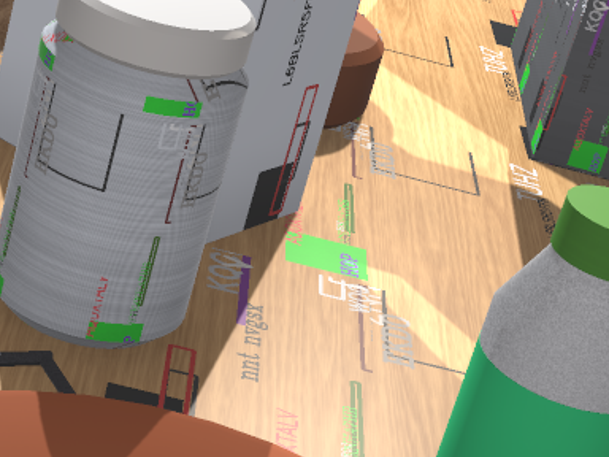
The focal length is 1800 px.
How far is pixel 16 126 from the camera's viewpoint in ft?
2.149

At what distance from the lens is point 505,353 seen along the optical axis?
1.482ft

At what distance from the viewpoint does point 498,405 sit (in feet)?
1.490

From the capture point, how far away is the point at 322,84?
0.645 m

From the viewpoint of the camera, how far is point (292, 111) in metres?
0.635

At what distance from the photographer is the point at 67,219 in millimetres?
519
